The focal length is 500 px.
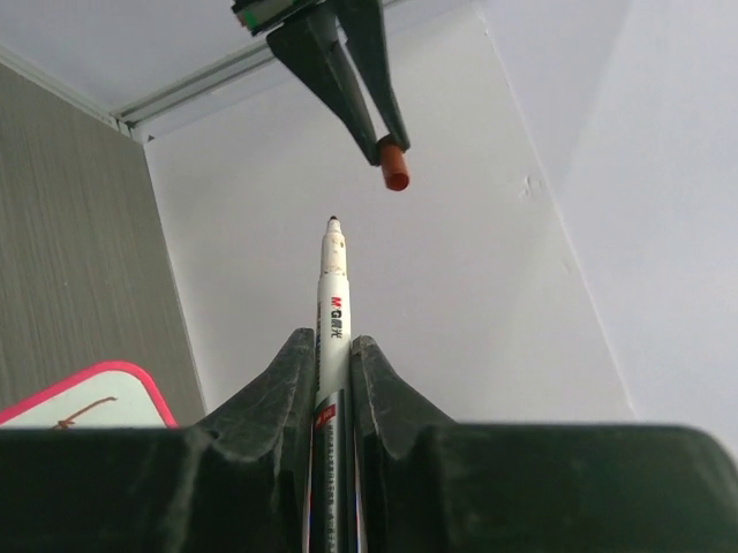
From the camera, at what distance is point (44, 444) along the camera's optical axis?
1.27 inches

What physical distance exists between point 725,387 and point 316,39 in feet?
2.197

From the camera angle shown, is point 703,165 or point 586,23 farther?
point 586,23

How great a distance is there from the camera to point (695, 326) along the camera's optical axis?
652 mm

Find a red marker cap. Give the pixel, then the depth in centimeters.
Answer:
(392,167), 23.7 centimeters

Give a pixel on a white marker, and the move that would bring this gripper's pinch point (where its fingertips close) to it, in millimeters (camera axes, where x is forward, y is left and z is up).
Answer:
(332, 294), offset (1, 0, 14)

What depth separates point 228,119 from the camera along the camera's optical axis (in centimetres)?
83.5

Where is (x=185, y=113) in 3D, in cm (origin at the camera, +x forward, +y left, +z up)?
(84.9, 31.9, 28.2)

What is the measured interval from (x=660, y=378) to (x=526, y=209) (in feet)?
0.915

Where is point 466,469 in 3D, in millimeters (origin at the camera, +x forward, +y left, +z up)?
(33, -6, -13)

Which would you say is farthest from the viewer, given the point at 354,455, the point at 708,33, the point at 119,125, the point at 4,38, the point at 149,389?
the point at 119,125

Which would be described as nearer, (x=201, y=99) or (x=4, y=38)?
(x=4, y=38)

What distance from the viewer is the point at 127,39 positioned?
27.77 inches

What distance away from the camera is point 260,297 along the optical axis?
0.786m

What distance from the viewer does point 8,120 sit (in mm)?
560

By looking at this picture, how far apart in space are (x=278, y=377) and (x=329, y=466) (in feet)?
0.076

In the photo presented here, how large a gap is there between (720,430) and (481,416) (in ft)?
0.942

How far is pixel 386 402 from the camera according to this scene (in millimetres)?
90

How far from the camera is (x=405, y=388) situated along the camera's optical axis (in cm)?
9.8
